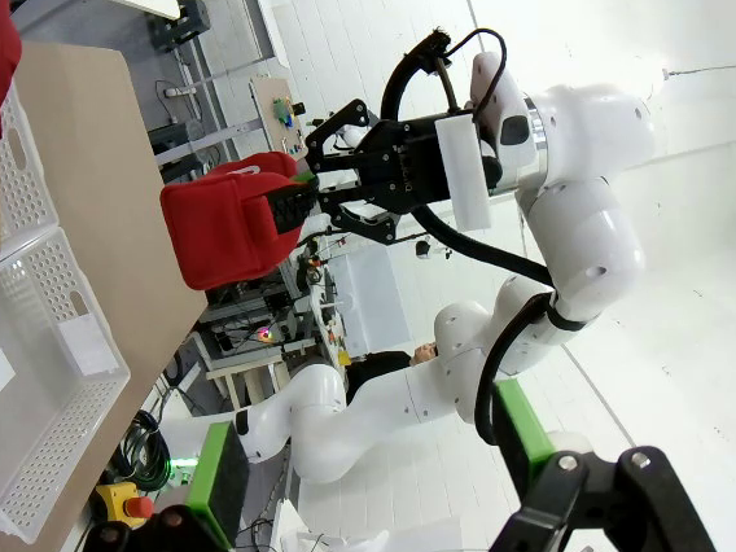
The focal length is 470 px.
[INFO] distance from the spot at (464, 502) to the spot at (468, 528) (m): 0.21
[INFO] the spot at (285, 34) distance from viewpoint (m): 3.42
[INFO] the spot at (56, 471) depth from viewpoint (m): 0.38
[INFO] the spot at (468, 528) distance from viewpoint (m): 2.60
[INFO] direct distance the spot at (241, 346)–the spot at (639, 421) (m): 2.74
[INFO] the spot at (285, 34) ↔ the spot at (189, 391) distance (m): 2.79
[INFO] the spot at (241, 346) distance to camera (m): 2.89
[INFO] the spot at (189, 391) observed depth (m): 2.50
